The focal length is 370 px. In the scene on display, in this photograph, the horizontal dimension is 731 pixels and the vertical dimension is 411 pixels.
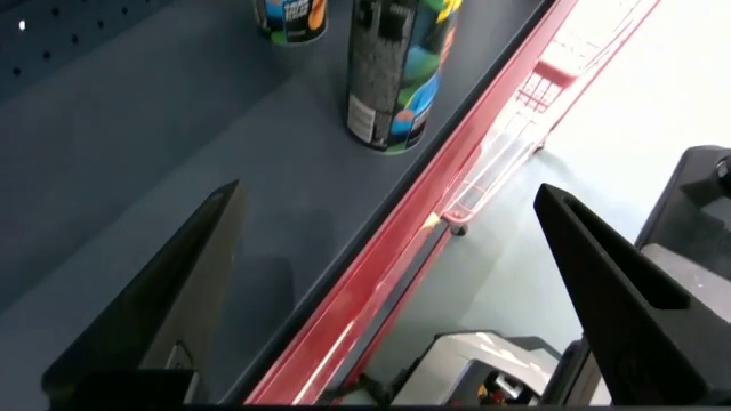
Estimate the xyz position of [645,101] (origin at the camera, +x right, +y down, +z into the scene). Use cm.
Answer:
(137.7, -54.9, 181.2)

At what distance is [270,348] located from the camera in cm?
22.1

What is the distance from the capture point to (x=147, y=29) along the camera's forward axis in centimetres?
34.6

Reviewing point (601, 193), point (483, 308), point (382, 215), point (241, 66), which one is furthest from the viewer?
point (601, 193)

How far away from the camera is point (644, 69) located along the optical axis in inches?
72.34

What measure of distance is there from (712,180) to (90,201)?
65.9 centimetres

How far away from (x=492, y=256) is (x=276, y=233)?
118.0 cm

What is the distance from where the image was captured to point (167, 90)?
312mm

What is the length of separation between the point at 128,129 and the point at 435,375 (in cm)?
90.2

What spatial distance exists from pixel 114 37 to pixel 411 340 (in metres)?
1.03

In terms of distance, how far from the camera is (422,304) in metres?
1.19

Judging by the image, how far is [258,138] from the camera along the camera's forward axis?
0.965 feet

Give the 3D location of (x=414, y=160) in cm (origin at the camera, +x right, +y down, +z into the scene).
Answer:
(4.0, -4.1, 29.5)

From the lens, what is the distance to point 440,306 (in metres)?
1.19

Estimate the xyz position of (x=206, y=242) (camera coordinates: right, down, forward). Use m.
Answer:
(-0.039, 0.007, 0.094)

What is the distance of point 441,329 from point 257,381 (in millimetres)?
1032

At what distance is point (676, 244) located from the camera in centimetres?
44.0

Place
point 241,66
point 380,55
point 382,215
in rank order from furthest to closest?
point 241,66 > point 382,215 > point 380,55

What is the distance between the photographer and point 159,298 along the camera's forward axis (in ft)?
0.26

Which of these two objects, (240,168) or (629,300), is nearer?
(629,300)

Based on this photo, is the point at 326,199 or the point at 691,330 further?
the point at 326,199

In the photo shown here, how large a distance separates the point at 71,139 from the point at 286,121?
0.523 feet
